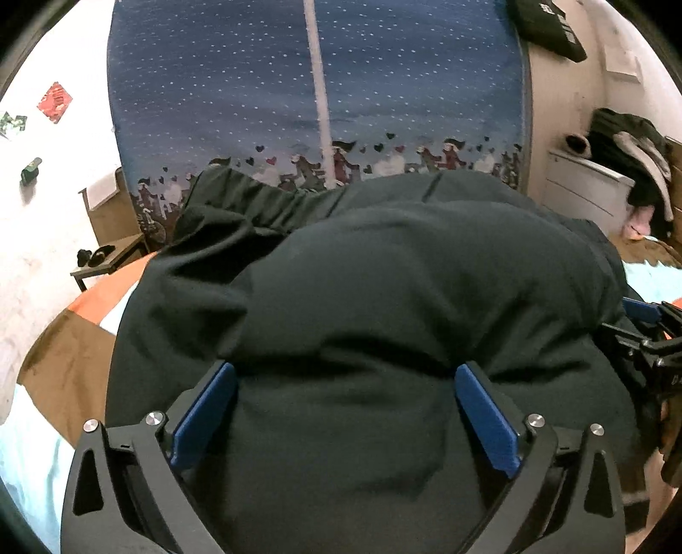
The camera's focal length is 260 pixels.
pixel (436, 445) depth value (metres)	0.08
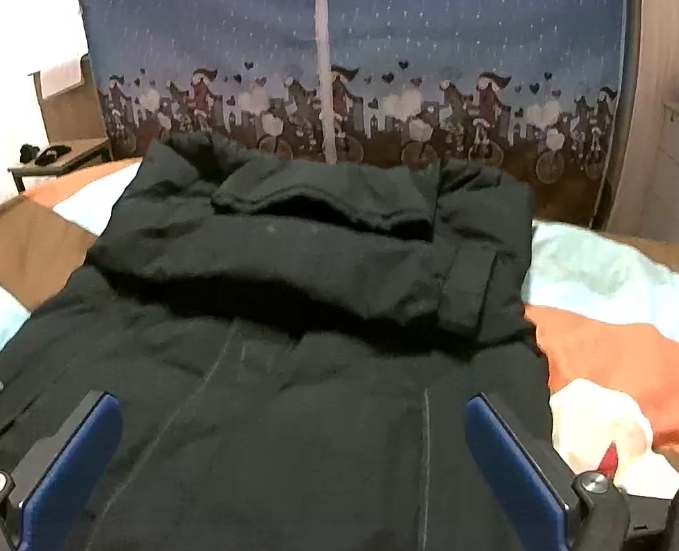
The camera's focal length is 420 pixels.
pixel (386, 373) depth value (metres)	0.33
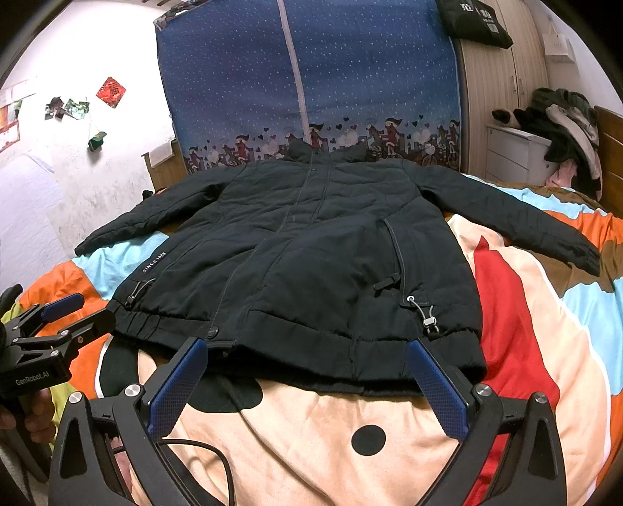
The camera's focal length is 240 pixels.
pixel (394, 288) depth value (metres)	0.23
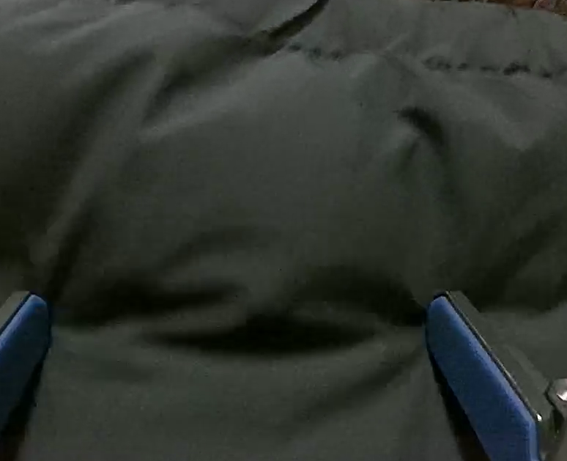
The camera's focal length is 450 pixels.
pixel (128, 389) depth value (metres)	0.10
